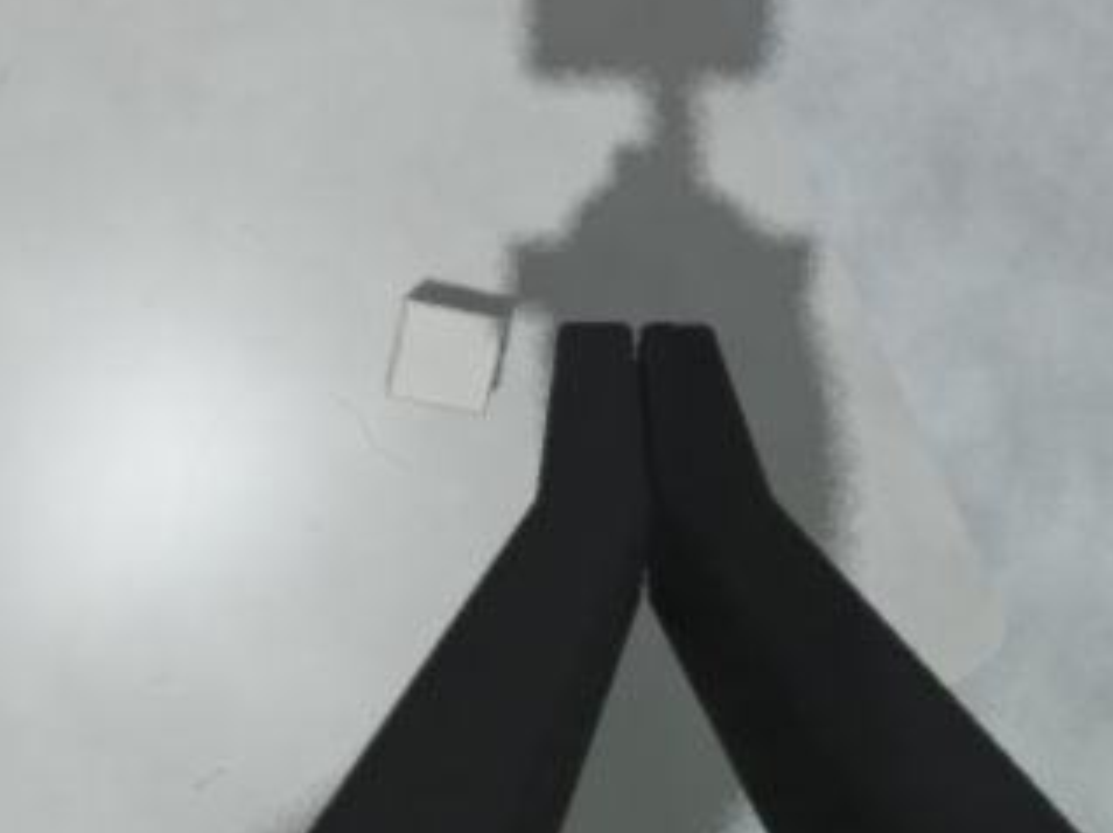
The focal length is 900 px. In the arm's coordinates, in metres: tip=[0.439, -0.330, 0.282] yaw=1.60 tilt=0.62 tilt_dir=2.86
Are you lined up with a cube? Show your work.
Cube: pixel (442, 358)
Going straight down, the gripper lands at: (456, 328)
Error right in the image ≈ -0.004 m
Error up in the image ≈ -0.010 m
Image right, in the arm's axes = (cos(yaw), sin(yaw)) = (cos(1.60), sin(1.60)) = (-0.029, 1.000)
Image up, in the arm's axes = (-sin(yaw), cos(yaw)) = (-1.000, -0.029)
Move = error right × image right + error up × image up = -0.004 × (-0.029, 1.000) + (-0.010) × (-1.000, -0.029) = (0.010, -0.004) m
Target = tip + move = (0.439, -0.330) + (0.010, -0.004) = (0.449, -0.334) m
Length of the move = √(0.010² + (-0.004)²) = 0.011 m
Lined up (within 0.02 m)? 0.011 < 0.02, so yes
